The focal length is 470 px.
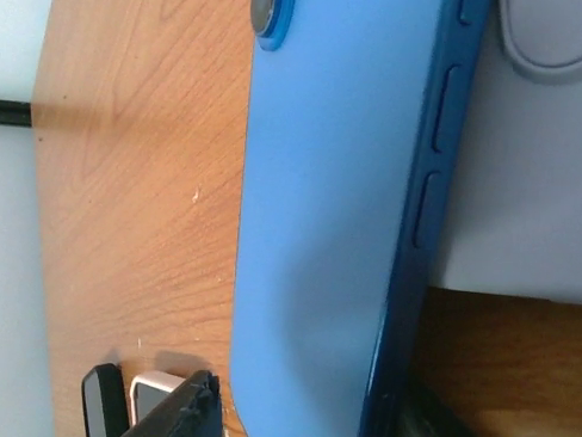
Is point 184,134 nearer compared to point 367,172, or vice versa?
point 367,172

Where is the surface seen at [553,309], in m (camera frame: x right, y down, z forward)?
(0.041, 0.014, 0.071)

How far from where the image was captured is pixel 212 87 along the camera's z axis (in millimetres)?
171

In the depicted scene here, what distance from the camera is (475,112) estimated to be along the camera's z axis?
0.219 feet

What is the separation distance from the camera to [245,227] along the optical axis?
4.86 inches

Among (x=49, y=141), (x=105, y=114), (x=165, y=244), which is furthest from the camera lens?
(x=49, y=141)

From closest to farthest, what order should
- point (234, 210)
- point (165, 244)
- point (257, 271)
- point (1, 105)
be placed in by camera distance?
point (257, 271)
point (234, 210)
point (165, 244)
point (1, 105)

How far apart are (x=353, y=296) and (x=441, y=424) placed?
0.078 ft

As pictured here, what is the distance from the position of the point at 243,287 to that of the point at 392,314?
0.062 meters

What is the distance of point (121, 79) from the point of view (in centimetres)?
27.1

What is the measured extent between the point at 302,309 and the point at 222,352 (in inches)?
3.29

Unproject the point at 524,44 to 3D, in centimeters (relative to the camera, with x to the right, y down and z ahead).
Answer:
(3.0, -2.3, 6.0)

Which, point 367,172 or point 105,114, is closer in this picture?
point 367,172

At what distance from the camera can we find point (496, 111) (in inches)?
2.53

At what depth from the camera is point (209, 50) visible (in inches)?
6.76

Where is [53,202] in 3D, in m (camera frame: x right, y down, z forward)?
(-0.256, -0.017, 0.507)

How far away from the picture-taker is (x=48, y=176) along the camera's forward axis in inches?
20.80

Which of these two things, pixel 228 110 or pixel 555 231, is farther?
pixel 228 110

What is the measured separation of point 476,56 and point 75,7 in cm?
39.8

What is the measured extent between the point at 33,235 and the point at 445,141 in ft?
2.423

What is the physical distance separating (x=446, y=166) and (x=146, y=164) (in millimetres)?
195

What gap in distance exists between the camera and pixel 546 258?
0.060 m

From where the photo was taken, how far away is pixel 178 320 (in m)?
0.205
